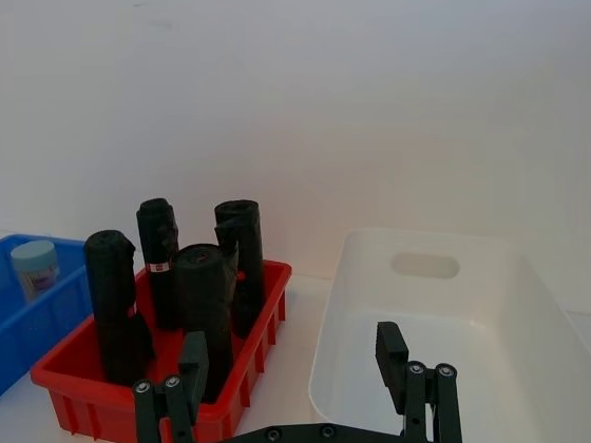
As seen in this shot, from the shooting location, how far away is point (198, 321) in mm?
342

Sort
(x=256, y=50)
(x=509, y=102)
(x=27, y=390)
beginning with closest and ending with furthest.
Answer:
1. (x=27, y=390)
2. (x=509, y=102)
3. (x=256, y=50)

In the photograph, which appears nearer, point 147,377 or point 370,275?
point 147,377

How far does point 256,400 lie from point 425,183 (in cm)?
32.8

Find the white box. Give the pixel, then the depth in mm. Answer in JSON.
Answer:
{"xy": [537, 315], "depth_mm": 401}

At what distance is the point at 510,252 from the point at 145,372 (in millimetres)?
418

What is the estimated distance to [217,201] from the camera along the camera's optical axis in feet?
2.04

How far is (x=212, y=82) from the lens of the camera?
1.808 feet

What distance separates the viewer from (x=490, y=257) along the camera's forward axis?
488mm

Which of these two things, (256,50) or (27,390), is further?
(256,50)

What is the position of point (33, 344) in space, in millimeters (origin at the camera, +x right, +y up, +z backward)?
(-283, -133, -439)

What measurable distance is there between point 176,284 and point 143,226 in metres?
0.14

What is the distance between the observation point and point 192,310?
0.34 metres

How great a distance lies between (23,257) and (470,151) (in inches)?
22.10

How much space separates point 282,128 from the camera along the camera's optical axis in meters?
0.55

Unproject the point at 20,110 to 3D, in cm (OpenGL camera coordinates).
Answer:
(-44.0, 17.8, -64.1)

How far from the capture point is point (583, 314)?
0.55m

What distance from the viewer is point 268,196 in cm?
59.8
